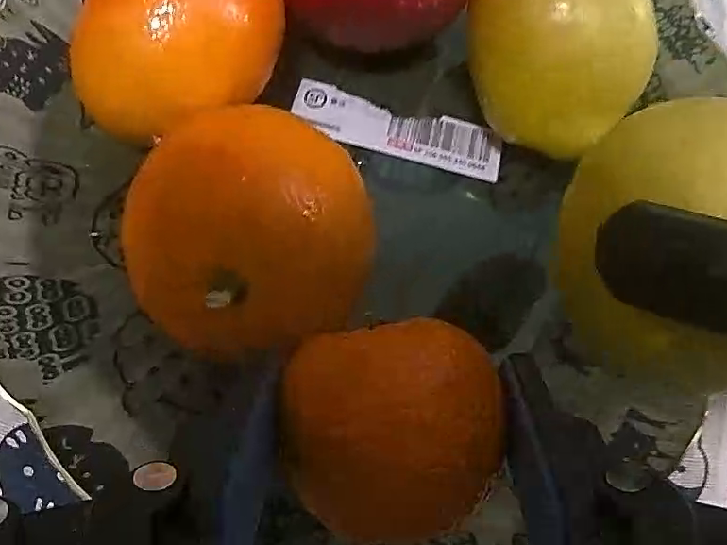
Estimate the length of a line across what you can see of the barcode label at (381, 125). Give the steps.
Actual span: about 7.4 cm
Edges: (293, 101), (501, 158)
Apparent span = sqrt((501 - 293)^2 + (158 - 101)^2) = 216 px
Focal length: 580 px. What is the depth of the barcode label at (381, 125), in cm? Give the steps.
Depth = focal length * actual span / apparent span = 580 * 7.4 / 216 = 19.9 cm
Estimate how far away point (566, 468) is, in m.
0.080
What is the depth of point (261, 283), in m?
0.123
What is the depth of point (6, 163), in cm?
16.2
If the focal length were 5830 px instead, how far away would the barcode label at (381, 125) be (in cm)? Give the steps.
Depth = focal length * actual span / apparent span = 5830 * 7.4 / 216 = 199.7 cm
